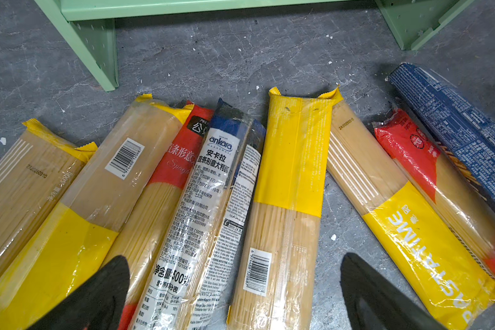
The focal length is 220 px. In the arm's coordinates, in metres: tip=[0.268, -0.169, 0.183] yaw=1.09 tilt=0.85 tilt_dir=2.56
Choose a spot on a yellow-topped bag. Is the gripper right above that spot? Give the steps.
Yellow-topped bag: pixel (269, 315)
Spot straight below the gripper: (218, 252)
Gap right in the picture ~ 0.053 m
Gap up in the picture ~ -0.056 m
Picture right, in the arm's axes = (cos(yaw), sin(yaw)) = (cos(1.09), sin(1.09)) = (0.462, 0.887)
Picture up, in the arm's axes = (-sin(yaw), cos(yaw)) = (-0.887, 0.462)
Move = gap right * picture right + gap up * picture up = 0.053 * (0.462, 0.887) + (-0.056) * (-0.887, 0.462) = (0.074, 0.021) m
Goal = tip + move = (0.268, -0.169) + (0.074, 0.021) = (0.342, -0.148) m
Distance to move = sqrt(0.074**2 + 0.021**2) = 0.077 m
Lined up (within 0.02 m)? 0.077 >= 0.02, so no
